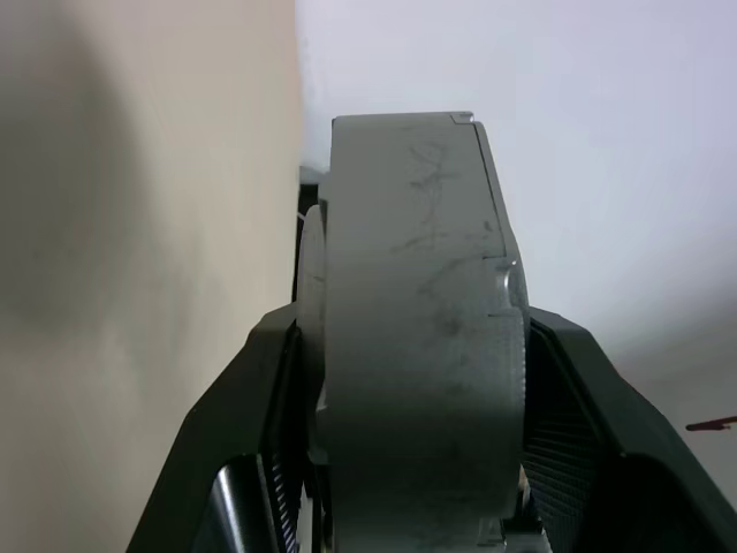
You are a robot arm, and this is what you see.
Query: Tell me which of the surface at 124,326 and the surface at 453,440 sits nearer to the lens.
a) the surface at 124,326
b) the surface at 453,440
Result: b
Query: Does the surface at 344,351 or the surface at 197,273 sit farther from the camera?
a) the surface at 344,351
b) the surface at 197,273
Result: b
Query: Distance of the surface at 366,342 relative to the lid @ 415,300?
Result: 1.0 centimeters
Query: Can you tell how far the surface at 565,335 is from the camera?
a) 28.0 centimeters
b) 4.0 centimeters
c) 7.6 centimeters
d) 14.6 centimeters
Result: c
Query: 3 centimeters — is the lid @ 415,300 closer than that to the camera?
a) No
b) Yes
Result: a
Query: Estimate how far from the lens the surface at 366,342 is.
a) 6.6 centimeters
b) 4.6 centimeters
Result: a
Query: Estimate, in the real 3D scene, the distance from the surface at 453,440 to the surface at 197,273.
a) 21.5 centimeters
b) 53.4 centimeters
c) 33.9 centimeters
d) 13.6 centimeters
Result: a
